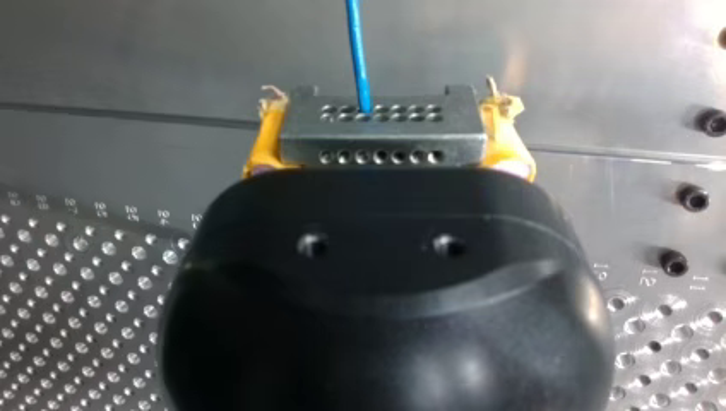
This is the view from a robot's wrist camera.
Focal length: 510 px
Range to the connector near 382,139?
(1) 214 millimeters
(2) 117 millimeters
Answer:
2
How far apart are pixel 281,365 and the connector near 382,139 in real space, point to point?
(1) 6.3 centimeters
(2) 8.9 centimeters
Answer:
1
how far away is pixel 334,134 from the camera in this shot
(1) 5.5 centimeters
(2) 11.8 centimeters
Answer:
2
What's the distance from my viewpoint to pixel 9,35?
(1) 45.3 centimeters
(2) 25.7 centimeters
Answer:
2
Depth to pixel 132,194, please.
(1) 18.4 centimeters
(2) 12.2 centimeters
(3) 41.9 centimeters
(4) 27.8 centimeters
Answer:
4
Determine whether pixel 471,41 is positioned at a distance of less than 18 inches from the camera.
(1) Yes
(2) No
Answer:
1
